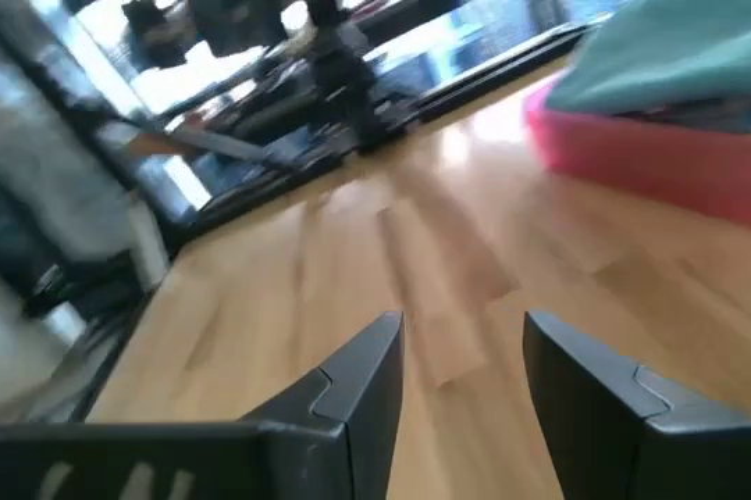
What's the image-vertical offset of the teal towel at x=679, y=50 from the gripper's line in the wrist camera? (in millimeters)
=> Up: 80 millimetres
Which direction, left or right, aligns the end effector with the teal towel?
=> Right
After going 600 millimetres forward, am I still short of the teal towel? (Y/N)
=> N
